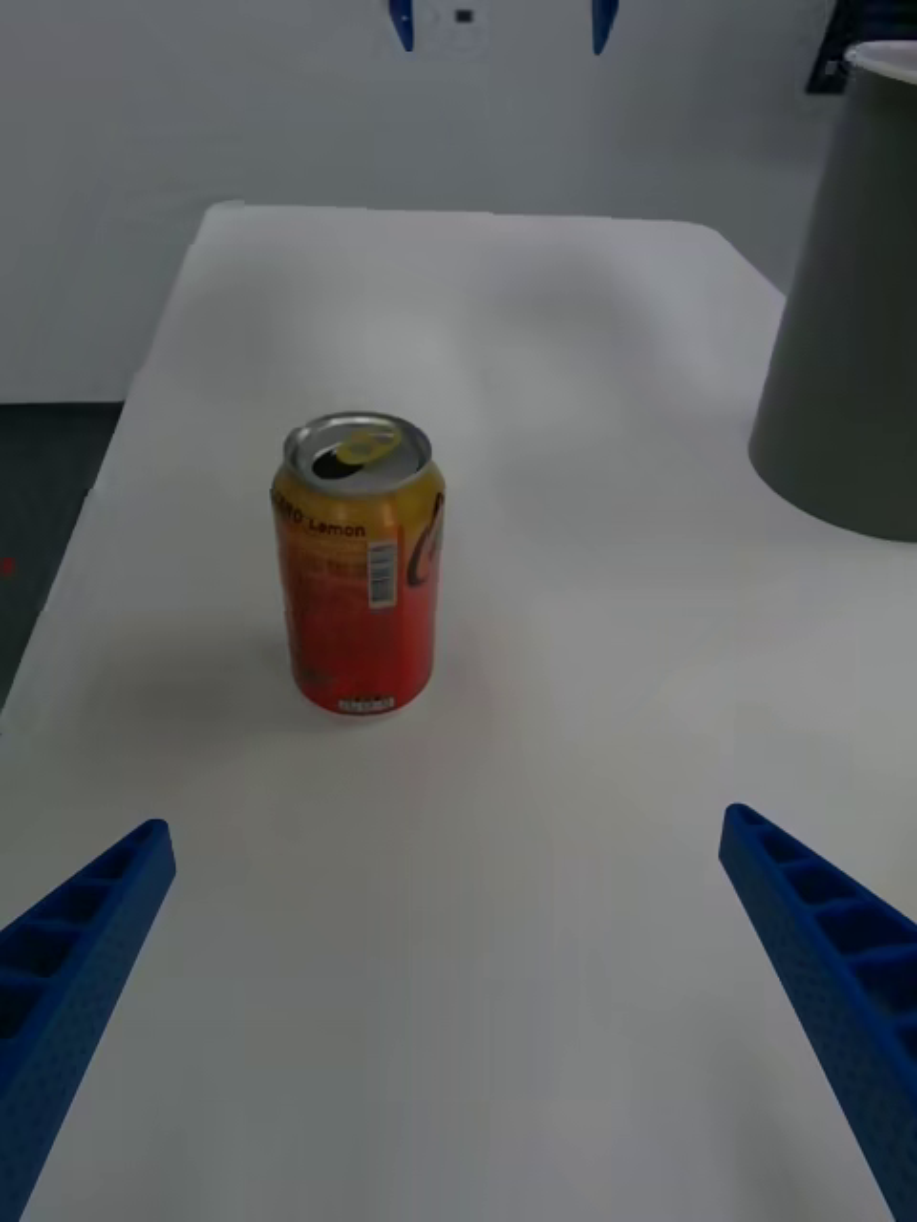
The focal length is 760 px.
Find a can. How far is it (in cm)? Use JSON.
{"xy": [358, 524], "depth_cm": 26.1}
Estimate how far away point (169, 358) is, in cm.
58.1
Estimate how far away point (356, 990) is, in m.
0.25
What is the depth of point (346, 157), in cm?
161.8
